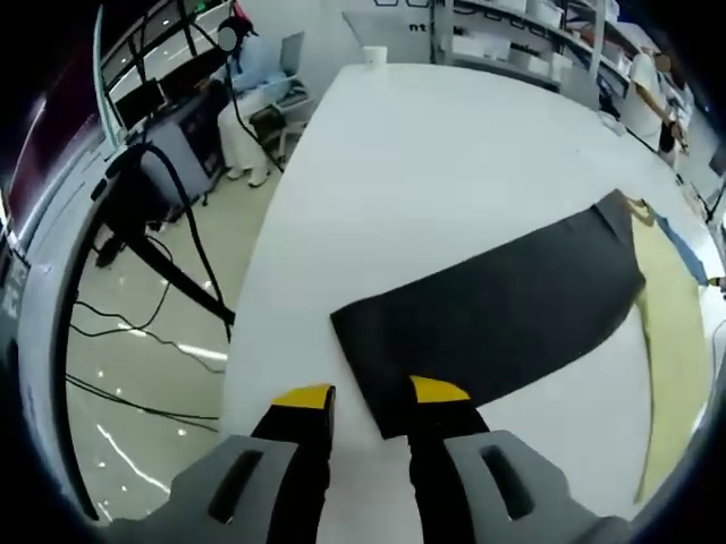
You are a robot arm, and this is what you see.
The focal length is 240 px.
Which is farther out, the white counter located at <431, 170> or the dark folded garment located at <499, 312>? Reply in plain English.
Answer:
The white counter is further.
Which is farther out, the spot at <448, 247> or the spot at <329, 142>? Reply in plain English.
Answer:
The spot at <329, 142> is further.
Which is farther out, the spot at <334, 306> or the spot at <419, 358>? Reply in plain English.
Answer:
The spot at <334, 306> is further.
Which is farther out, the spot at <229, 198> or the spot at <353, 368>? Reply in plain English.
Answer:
The spot at <229, 198> is further.
